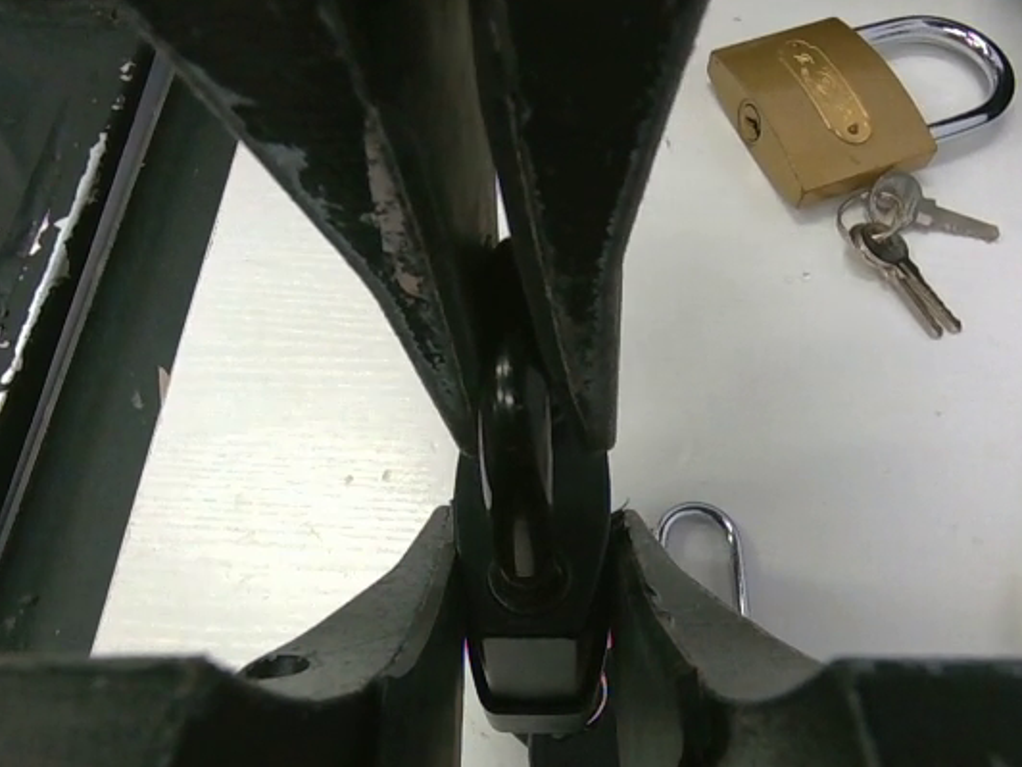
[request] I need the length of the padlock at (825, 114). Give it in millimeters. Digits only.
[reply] 100
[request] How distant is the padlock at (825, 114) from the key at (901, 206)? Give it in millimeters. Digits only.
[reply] 39
